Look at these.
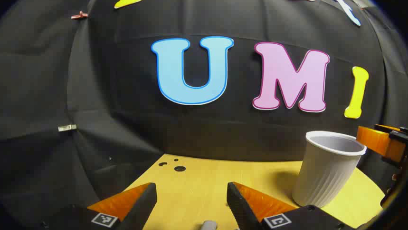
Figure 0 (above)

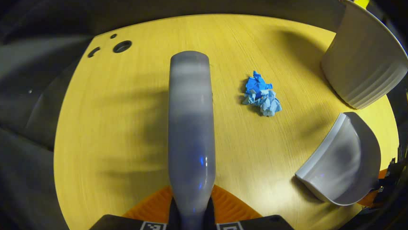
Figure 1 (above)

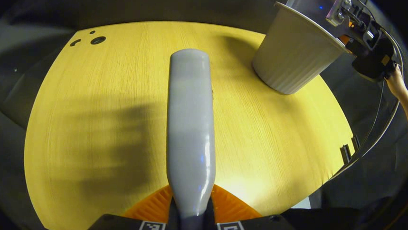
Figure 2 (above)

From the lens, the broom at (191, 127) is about 11 cm away.
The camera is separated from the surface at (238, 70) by 39 cm.
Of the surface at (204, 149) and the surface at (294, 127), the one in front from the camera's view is the surface at (204, 149).
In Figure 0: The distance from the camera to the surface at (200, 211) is 39 cm.
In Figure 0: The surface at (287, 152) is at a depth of 62 cm.
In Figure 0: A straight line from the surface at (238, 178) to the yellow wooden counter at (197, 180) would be 17 cm long.
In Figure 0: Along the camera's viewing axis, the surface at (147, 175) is 58 cm out.
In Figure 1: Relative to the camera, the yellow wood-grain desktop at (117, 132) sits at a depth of 23 cm.
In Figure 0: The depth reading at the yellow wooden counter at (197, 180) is 57 cm.
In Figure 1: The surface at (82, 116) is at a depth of 24 cm.
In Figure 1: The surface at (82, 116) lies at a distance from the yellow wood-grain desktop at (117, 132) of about 11 cm.
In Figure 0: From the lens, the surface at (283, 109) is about 57 cm away.
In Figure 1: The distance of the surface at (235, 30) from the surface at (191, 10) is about 16 cm.
